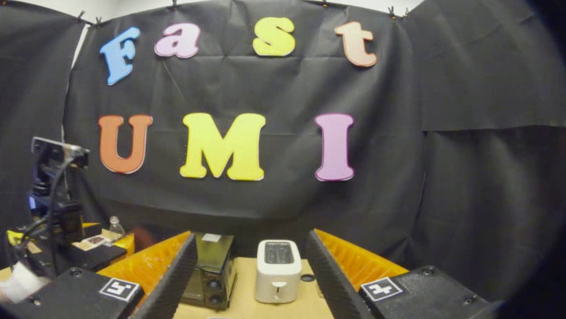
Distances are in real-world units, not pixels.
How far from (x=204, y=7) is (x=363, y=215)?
1349 millimetres

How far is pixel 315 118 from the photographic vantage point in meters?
0.865

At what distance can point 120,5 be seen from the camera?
779mm

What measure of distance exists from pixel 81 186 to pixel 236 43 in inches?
44.92

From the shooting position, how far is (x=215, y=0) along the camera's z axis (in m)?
0.788

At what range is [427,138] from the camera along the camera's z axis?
0.839 metres

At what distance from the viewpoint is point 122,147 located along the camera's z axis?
2.568 ft

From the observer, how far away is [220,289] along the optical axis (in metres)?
0.425

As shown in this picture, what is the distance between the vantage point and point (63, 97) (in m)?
0.619

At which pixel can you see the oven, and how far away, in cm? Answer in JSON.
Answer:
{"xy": [214, 271], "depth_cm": 42.3}

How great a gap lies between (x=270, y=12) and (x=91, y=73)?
1.003 meters

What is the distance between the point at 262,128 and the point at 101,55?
0.973 m

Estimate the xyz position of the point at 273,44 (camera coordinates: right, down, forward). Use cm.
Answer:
(-2.3, -57.2, 83.9)

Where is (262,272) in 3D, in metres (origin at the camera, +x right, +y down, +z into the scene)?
(-0.038, 0.327, 0.489)

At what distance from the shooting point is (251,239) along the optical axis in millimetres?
843
